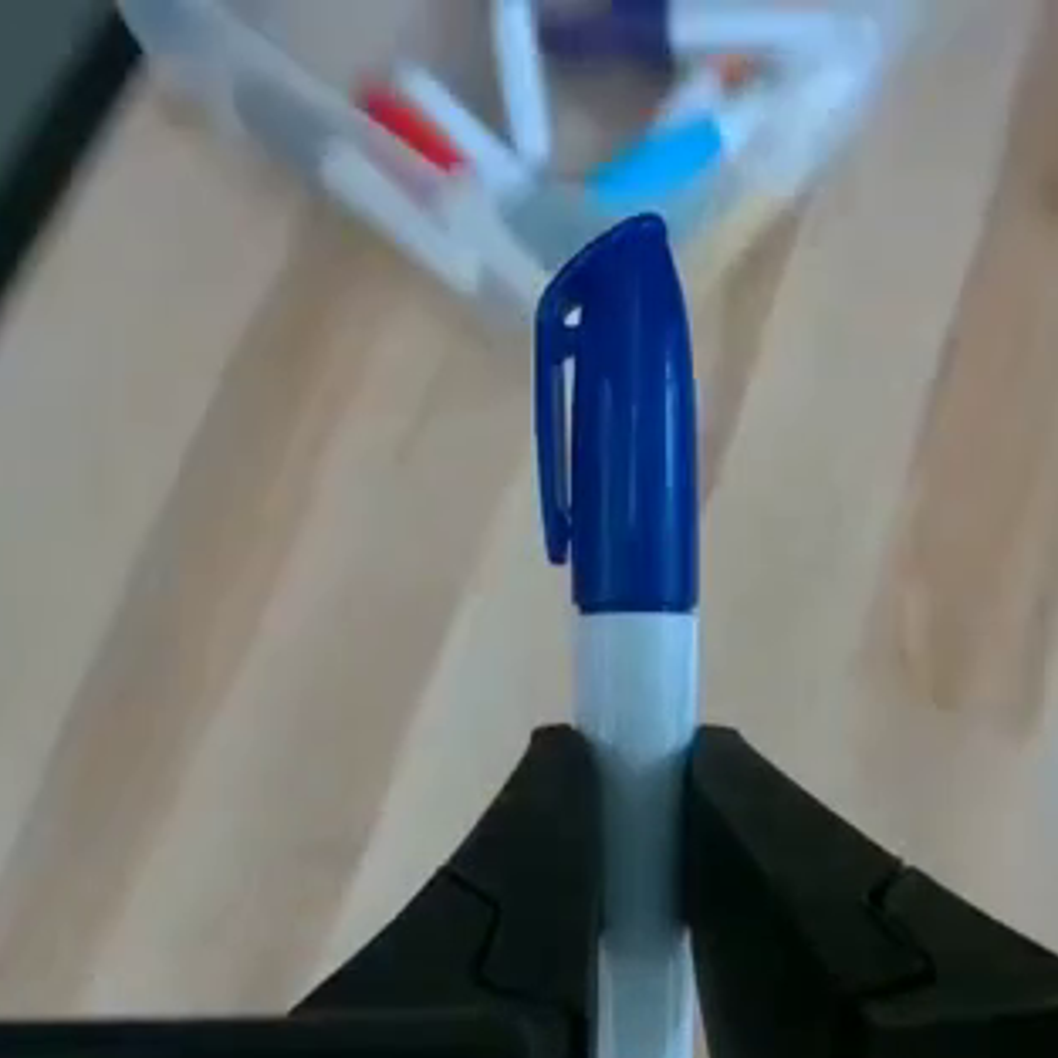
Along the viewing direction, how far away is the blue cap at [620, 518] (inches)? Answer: Approximately 4.1 inches
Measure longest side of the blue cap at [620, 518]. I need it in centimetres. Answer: Approximately 3.8 centimetres
